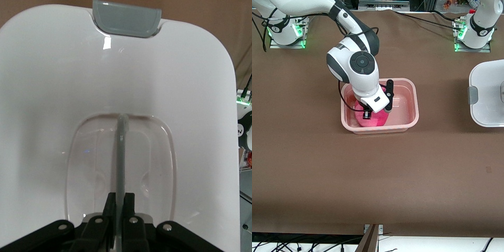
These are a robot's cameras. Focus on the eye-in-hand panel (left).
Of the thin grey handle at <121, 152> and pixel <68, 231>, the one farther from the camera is the thin grey handle at <121, 152>.
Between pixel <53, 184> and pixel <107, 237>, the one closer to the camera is pixel <107, 237>.
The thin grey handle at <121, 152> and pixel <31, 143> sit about 78 millimetres from each other.
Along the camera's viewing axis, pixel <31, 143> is 177 millimetres out.
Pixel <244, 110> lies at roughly 570 millimetres from the camera.
